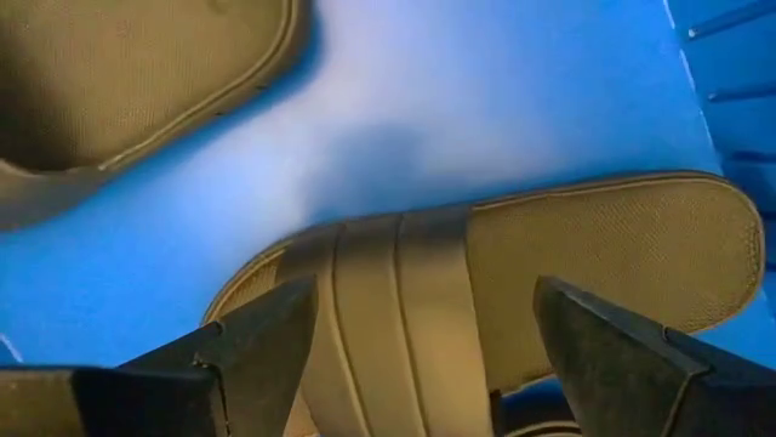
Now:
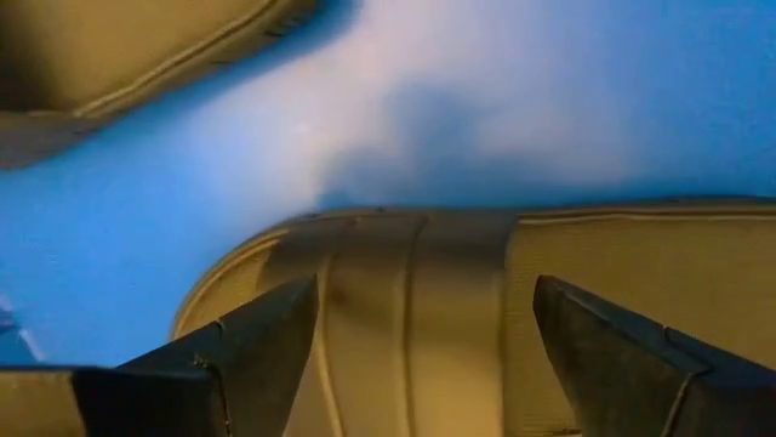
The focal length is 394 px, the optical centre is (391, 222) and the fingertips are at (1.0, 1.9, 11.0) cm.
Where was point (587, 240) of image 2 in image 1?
[527, 217]
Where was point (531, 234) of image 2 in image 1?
[483, 217]
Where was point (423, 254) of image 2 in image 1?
[404, 242]
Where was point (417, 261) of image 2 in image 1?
[401, 250]
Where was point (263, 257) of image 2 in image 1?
[275, 265]
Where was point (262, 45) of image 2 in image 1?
[251, 97]
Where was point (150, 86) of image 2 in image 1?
[165, 138]
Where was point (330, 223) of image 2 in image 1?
[326, 230]
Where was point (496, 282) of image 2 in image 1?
[463, 257]
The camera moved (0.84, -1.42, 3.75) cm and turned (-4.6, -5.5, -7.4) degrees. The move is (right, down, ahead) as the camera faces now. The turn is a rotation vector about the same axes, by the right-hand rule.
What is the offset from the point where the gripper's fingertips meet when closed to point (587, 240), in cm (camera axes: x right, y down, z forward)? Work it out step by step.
In image 1: (527, 217)
Lens distortion: small
Corrected for the turn = (527, 217) rotated by (4.6, 5.5, 7.4) degrees = (573, 205)
Shift in y = 205 - 240 = -35 px
Pixels from centre = 205 - 222 = -17 px
Depth = (focal length * move down - pixels from centre * move ahead) / shift = (394 * (-1.42) - (-17) * 3.75) / (-35) = (-559.48 - (-63.75)) / (-35) = -495.73 / (-35) = 14.2 cm
Right of the camera = (x - centre x) * depth / focal length = (587 - 391) * 14.2 / 394 = 7.1 cm
Down from the camera = (y - centre y) * depth / focal length = (240 - 222) * 14.2 / 394 = 0.6 cm
From the fingertips = (right, down, depth) - fingertips = (7.1, 0.6, 14.2) - (1.0, 1.9, 11.0) = (6.1, -1.3, 3.2) cm
Between the fingers? no
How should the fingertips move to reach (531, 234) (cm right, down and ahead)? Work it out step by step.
In image 1: (483, 217)
Lens distortion: small
Corrected for the turn = (483, 217) rotated by (4.6, 5.5, 7.4) degrees = (526, 200)
Shift in y = 200 - 234 = -34 px
Pixels from centre = 200 - 222 = -22 px
Depth = (focal length * move down - pixels from centre * move ahead) / shift = (394 * (-1.42) - (-22) * 3.75) / (-34) = (-559.48 - (-82.5)) / (-34) = -476.98 / (-34) = 14.0 cm
Right of the camera = (x - centre x) * depth / focal length = (531 - 391) * 14.0 / 394 = 5.0 cm
Down from the camera = (y - centre y) * depth / focal length = (234 - 222) * 14.0 / 394 = 0.4 cm
From the fingertips = (right, down, depth) - fingertips = (5.0, 0.4, 14.0) - (1.0, 1.9, 11.0) = (4.0, -1.5, 3.0) cm
Between the fingers? no
